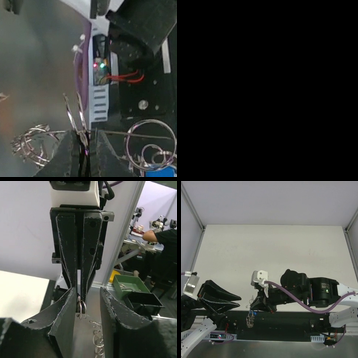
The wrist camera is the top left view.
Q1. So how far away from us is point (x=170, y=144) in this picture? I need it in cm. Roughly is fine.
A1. ~50 cm.

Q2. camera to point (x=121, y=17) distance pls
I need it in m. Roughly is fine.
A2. ~0.44 m.

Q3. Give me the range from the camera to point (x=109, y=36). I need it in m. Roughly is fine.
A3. ~0.47 m.

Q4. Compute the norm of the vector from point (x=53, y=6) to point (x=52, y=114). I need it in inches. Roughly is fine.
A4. ~8 in.

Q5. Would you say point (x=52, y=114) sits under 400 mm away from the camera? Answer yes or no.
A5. No.

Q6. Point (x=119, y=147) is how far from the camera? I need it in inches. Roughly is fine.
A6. ~20 in.

